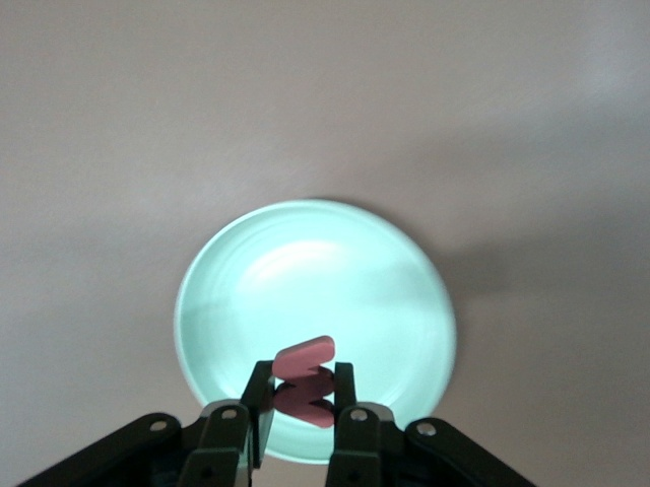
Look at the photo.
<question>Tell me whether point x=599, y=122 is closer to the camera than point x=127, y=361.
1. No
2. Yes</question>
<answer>2</answer>
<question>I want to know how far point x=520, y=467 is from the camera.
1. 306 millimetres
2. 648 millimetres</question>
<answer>1</answer>
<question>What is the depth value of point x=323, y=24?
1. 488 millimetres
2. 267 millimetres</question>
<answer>2</answer>
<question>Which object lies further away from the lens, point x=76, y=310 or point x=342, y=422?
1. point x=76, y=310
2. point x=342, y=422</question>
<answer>1</answer>
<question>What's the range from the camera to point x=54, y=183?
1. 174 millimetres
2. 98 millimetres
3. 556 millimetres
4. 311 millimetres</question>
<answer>4</answer>
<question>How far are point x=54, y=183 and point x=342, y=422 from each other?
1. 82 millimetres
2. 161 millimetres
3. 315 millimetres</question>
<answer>3</answer>
